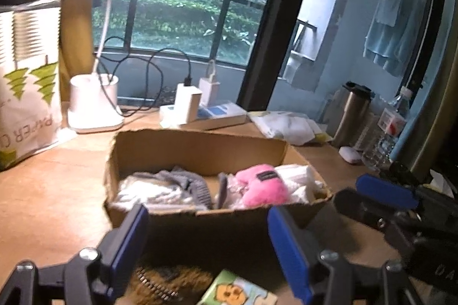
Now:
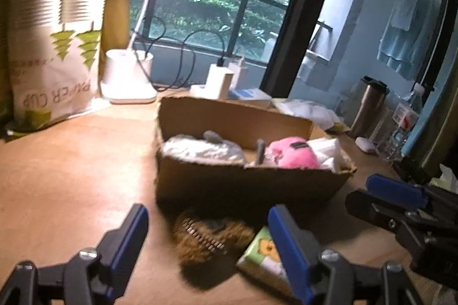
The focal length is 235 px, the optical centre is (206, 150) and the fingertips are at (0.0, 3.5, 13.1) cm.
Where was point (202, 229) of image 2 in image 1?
[154, 278]
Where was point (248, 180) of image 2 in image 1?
[203, 224]
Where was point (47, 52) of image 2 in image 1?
[4, 93]
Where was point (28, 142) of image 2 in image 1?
out of view
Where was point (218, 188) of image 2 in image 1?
[174, 232]
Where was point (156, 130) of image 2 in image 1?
[106, 175]
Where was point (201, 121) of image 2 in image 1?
[160, 154]
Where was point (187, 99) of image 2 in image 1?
[145, 131]
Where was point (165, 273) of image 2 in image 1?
out of view
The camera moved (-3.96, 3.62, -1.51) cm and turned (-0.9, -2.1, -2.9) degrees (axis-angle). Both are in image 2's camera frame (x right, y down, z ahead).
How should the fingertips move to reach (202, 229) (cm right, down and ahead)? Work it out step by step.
Same point in image 1: (154, 278)
Lens distortion: too large to triangulate
Estimated depth ≈ 19.5 cm
Right of the camera ≈ -0.4 cm
Down from the camera ≈ 6.8 cm
Offset = (right, down, depth) - fingertips = (-0.4, 6.8, 19.5) - (0.0, 3.5, 13.1) = (-0.4, 3.3, 6.4) cm
Would the fingertips close on that exact spot? no
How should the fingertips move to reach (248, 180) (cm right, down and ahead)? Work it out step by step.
Same point in image 1: (203, 224)
Lens distortion: small
Corrected for the turn = (203, 224) rotated by (0.9, 2.1, 2.9) degrees = (208, 220)
Parallax in x = 208 - 248 = -40 px
Pixels from centre = 208 - 206 = 2 px
Depth = (focal length · move right - pixels from centre · move ahead) / parallax = (235 · (-3.96) - 2 · (-1.51)) / (-40) = (-930.6 - (-3.02)) / (-40) = -927.58 / (-40) = 23.2 cm
Right of the camera = (x - centre x) · depth / focal length = (248 - 206) · 23.2 / 235 = 4.1 cm
Down from the camera = (y - centre y) · depth / focal length = (180 - 150) · 23.2 / 235 = 3.0 cm
Offset = (right, down, depth) - fingertips = (4.1, 3.0, 23.2) - (0.0, 3.5, 13.1) = (4.1, -0.5, 10.1) cm
Would the fingertips close on that exact spot? no
